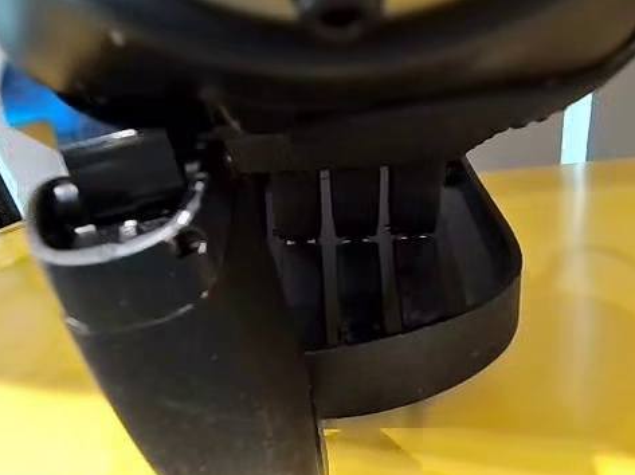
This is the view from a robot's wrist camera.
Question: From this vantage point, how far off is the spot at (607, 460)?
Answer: About 123 millimetres.

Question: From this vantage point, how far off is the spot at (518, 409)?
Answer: About 142 millimetres.

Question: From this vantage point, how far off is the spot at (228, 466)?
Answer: About 78 millimetres.

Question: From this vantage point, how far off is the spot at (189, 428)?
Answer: About 71 millimetres.

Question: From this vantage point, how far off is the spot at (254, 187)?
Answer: About 72 millimetres.

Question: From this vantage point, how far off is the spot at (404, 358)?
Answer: About 98 millimetres.

